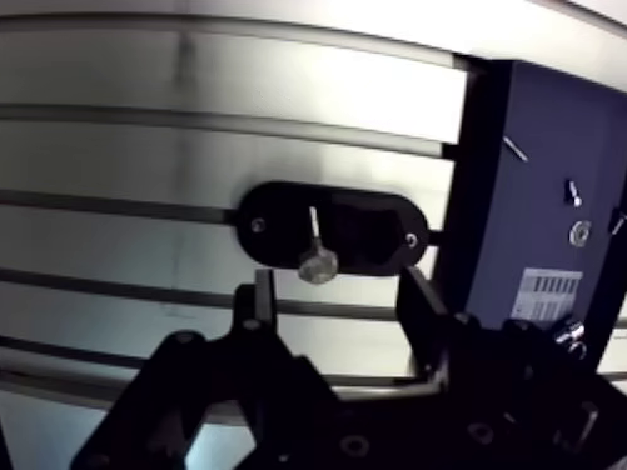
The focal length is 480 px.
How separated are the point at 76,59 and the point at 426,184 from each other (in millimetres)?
197

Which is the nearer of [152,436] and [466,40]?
[152,436]

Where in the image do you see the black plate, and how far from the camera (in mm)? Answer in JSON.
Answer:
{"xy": [377, 238], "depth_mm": 251}

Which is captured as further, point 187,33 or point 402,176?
point 402,176

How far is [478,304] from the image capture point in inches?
11.00

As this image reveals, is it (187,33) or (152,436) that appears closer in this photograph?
(152,436)

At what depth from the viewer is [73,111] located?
0.23m

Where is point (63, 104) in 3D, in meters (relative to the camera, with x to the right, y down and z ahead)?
(-0.129, -0.069, 0.219)

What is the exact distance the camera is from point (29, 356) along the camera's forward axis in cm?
26.6

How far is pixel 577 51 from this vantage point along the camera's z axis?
242 millimetres

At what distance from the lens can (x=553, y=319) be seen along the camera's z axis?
0.29 m

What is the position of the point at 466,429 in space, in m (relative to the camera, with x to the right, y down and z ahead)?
(0.031, 0.038, 0.085)

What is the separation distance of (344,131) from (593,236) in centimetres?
17.9

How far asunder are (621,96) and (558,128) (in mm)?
57

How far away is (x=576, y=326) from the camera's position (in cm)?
28.3

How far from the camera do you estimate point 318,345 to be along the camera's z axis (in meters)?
0.28

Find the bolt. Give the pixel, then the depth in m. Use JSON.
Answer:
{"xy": [317, 250], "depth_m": 0.209}

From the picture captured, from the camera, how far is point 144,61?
0.22 meters

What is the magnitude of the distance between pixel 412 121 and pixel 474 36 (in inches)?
2.38
